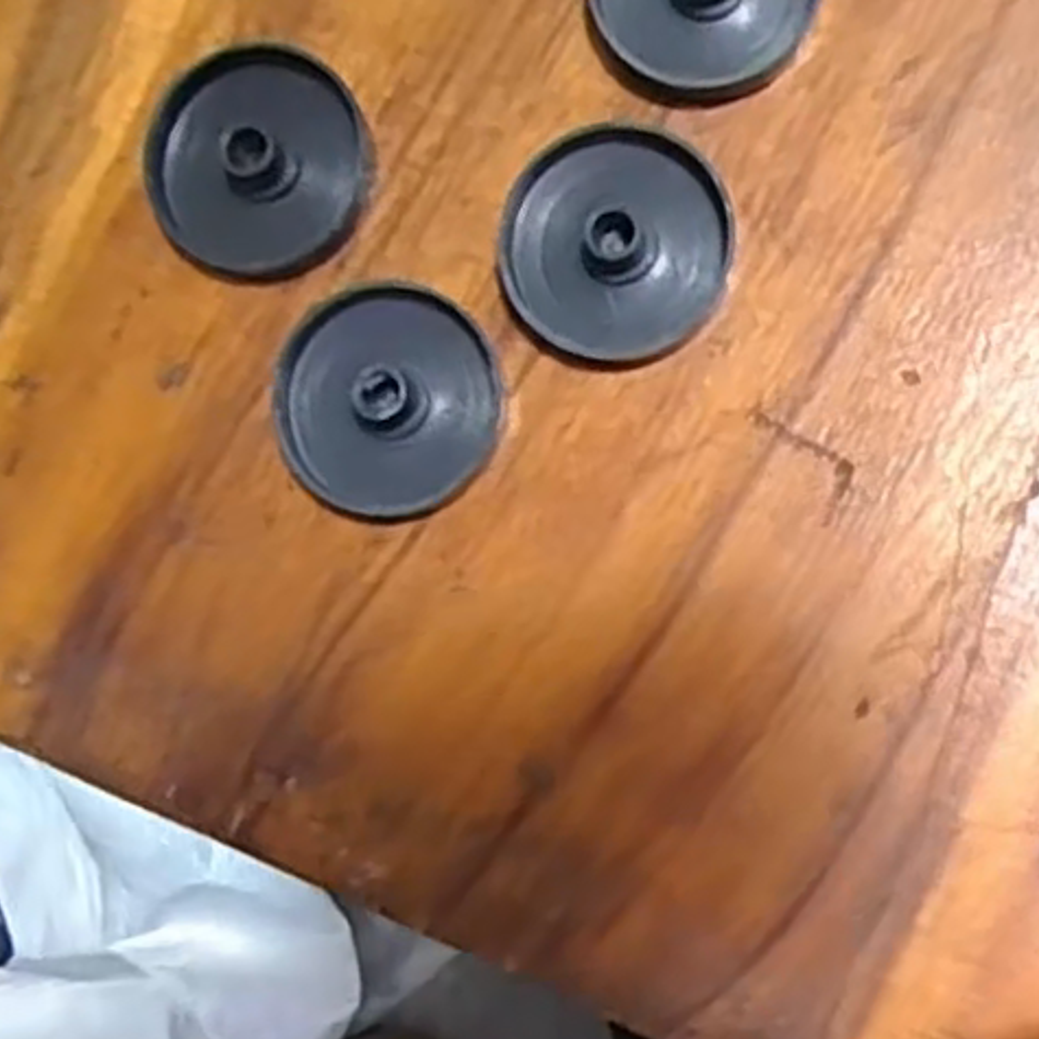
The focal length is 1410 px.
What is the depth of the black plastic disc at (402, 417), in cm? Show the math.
Edges: (387, 283), (387, 521)
Real size ~ 3.4 cm
Size in the image = 521 - 283 = 238 px
Depth = focal length * real size / size in the image = 1410 * 3.4 / 238 = 20.1 cm
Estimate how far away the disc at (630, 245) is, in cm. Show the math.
Edges: (614, 126), (614, 367)
Real size ~ 3.4 cm
Size in the image = 367 - 126 = 241 px
Depth = focal length * real size / size in the image = 1410 * 3.4 / 241 = 19.9 cm
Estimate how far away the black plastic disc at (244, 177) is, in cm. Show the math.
Edges: (258, 43), (258, 281)
Real size ~ 3.4 cm
Size in the image = 281 - 43 = 238 px
Depth = focal length * real size / size in the image = 1410 * 3.4 / 238 = 20.1 cm
